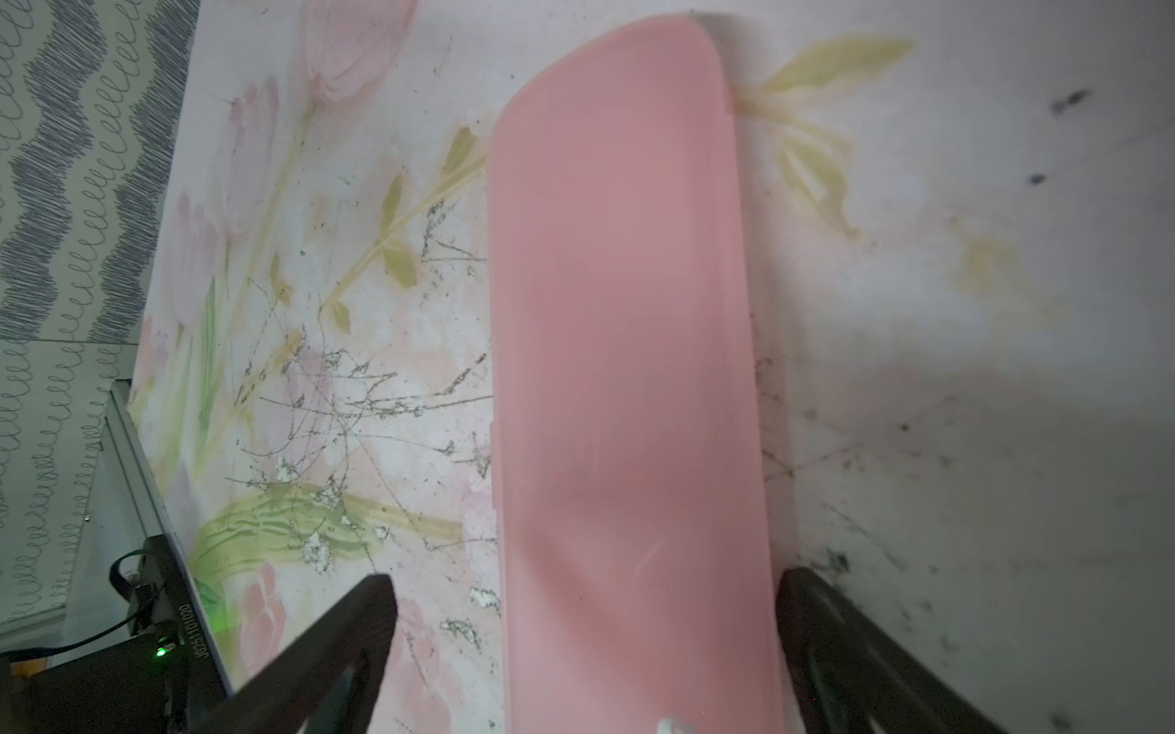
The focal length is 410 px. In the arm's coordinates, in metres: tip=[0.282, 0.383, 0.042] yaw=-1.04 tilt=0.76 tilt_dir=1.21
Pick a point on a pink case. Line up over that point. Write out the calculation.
Pink case: pixel (638, 613)
Where the gripper would land: (605, 576)
Offset right in the picture ~ 0.009 m
Offset up in the picture ~ -0.006 m
Picture right, in the arm's axes = (cos(yaw), sin(yaw)) = (cos(-1.04), sin(-1.04)) = (0.506, -0.862)
Picture up, in the arm's axes = (-sin(yaw), cos(yaw)) = (0.862, 0.506)
Move = offset right * picture right + offset up * picture up = 0.009 * (0.506, -0.862) + (-0.006) * (0.862, 0.506) = (-0.001, -0.011) m
Target = tip + move = (0.282, 0.383) + (-0.001, -0.011) = (0.281, 0.372) m
Distance to move = sqrt((-0.001)**2 + (-0.011)**2) = 0.011 m
Lined up before the move (within 0.02 m)? 0.011 < 0.02, so yes
